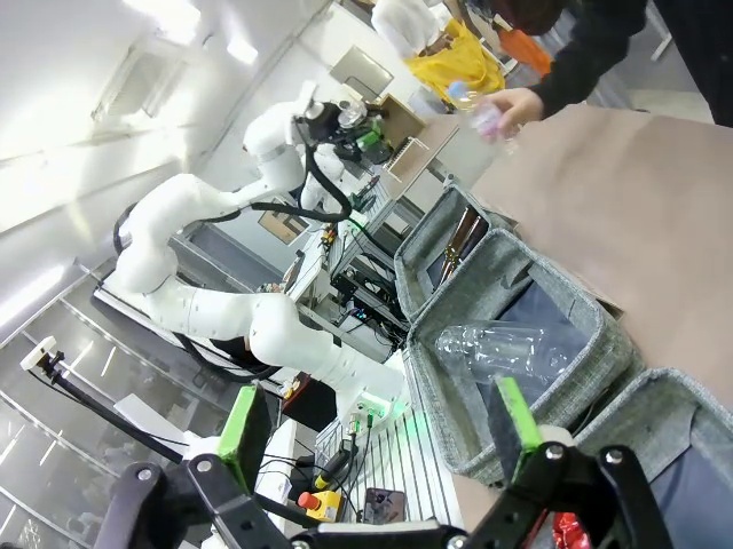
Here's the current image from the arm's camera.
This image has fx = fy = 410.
Which is more close to camera, the red can at pixel <568, 531> or the point at <711, 400>?

the point at <711, 400>

Checking: how far is the point at <379, 371> from my camera right now? Use cm.

99.8cm

Which one's nearer, the point at <362, 193> or the point at <542, 125>?

the point at <542, 125>

Pick the farther one: the point at <425, 162> or the point at <449, 453>.

the point at <425, 162>

For this image, determine the depth of the point at <343, 57>. Use cm.

502.4cm

